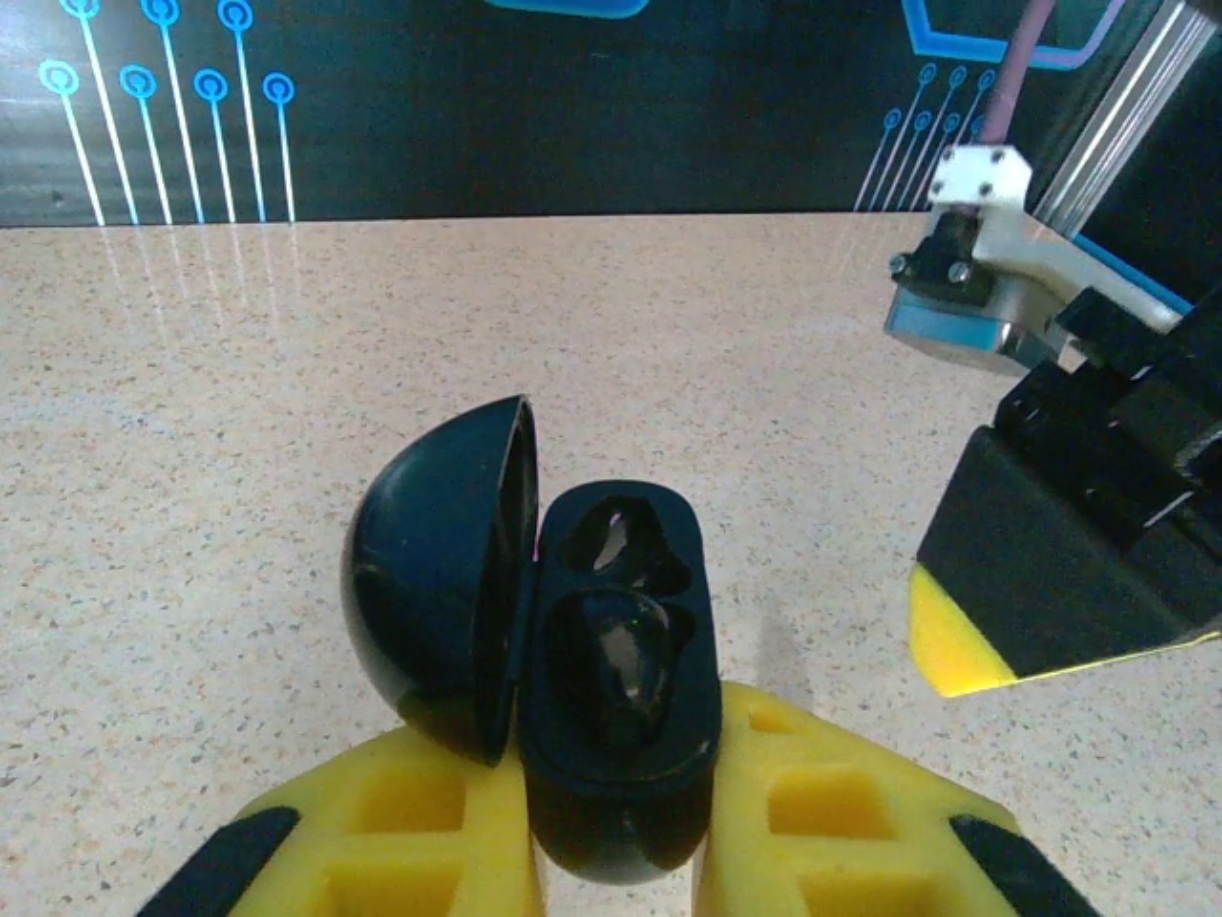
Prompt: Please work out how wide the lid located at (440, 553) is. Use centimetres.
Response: 2 cm

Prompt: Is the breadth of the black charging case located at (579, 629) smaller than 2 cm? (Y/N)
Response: N

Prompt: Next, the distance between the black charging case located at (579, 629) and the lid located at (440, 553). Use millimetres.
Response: 15 mm

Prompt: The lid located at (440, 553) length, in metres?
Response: 0.03 m

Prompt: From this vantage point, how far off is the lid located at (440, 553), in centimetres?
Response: 7 cm

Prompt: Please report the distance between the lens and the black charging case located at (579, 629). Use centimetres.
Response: 7 cm

